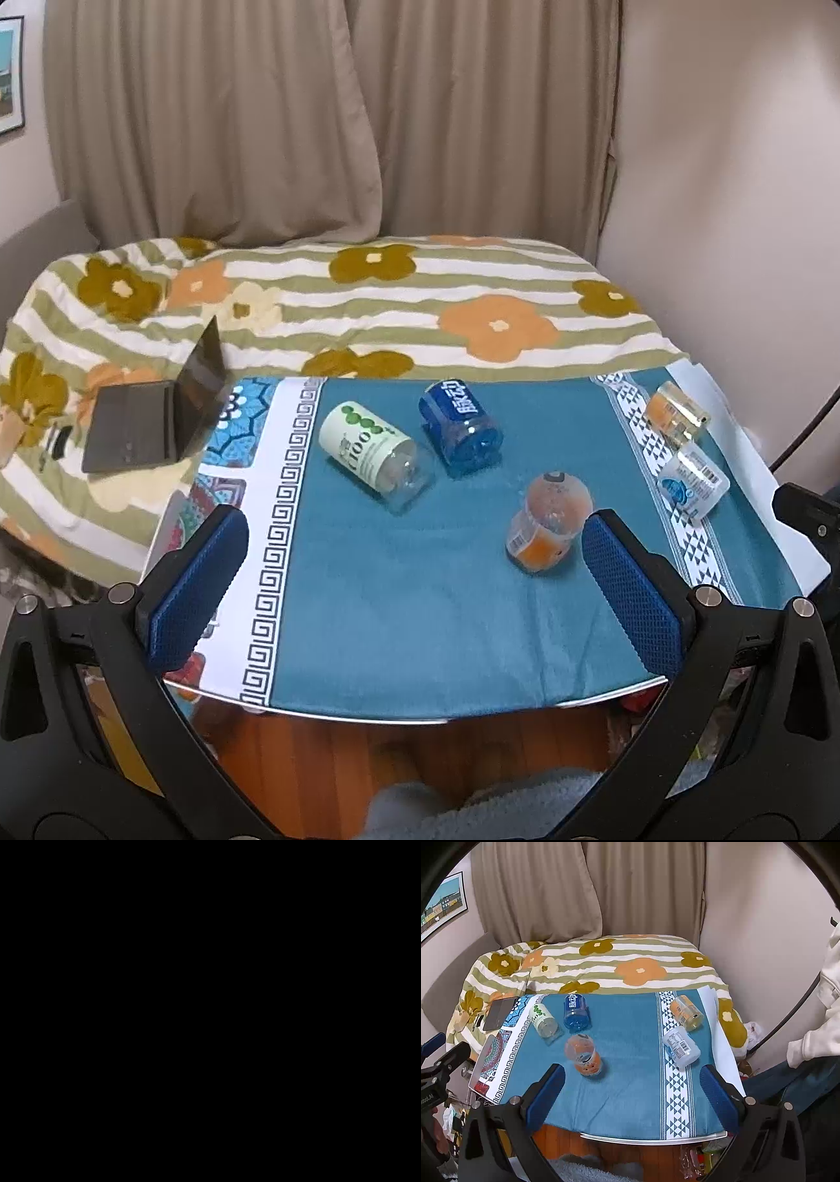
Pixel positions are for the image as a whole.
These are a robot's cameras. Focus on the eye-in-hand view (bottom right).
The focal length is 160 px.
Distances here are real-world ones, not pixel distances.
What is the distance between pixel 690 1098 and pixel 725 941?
1081mm

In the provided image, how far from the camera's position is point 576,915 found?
3.675 feet

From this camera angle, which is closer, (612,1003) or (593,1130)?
(593,1130)

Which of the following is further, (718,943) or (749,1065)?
(718,943)

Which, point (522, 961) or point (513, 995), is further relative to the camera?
point (522, 961)

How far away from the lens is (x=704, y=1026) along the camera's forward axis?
1.304ft

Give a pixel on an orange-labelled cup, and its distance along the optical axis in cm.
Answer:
[584, 1055], 27.9 cm

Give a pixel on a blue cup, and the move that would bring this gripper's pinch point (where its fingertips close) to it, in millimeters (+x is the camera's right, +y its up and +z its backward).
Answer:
(576, 1012), offset (-132, 55, -241)

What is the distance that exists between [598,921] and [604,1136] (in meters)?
1.35

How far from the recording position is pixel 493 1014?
0.68 metres

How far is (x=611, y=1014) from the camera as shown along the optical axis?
44.0cm

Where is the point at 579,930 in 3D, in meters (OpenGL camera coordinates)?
(-0.462, 0.810, -1.240)

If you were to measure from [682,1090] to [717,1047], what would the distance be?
4.63 inches

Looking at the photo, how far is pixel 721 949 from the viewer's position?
0.96 metres

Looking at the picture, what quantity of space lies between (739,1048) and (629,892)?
137.5cm

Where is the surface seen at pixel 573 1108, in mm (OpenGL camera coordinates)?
(-119, -181, -278)

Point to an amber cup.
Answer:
(687,1012)

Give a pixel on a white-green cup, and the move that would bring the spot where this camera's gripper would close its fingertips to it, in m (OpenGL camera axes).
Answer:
(544,1020), offset (-0.216, 0.036, -0.231)

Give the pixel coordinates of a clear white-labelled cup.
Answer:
[682, 1049]

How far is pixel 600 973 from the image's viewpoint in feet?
2.89

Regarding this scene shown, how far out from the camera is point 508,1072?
321 mm

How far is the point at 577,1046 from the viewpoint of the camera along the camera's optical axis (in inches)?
11.03
